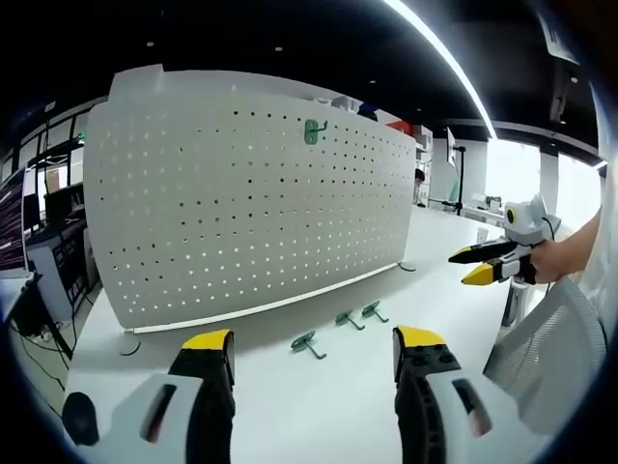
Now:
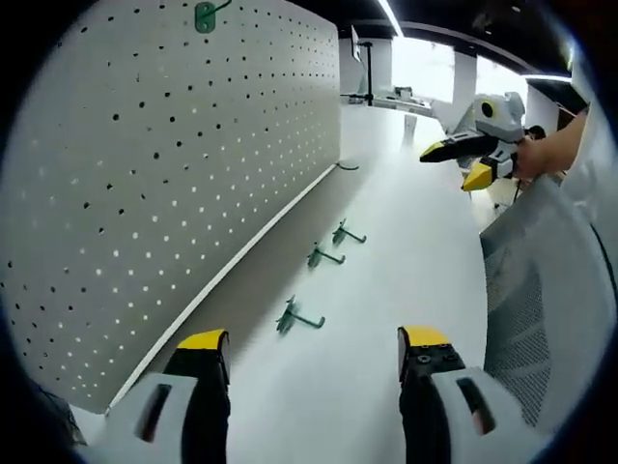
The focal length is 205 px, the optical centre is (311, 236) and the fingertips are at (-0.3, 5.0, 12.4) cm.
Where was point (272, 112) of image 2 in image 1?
[349, 210]
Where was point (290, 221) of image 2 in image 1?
[337, 294]
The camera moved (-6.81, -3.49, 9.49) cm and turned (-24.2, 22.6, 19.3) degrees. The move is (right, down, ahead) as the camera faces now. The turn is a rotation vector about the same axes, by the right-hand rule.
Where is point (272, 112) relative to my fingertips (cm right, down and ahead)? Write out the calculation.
Same point in image 1: (349, 210)
Lens distortion: too large to triangulate
Estimated depth ≈ 24.2 cm
Right of the camera ≈ -5.4 cm
Down from the camera ≈ -17.1 cm
From the fingertips = (right, down, depth) − fingertips = (-5.4, -17.1, 24.2) − (-0.3, 5.0, 12.4) = (-5.1, -22.1, 11.8) cm
Between the fingers? no
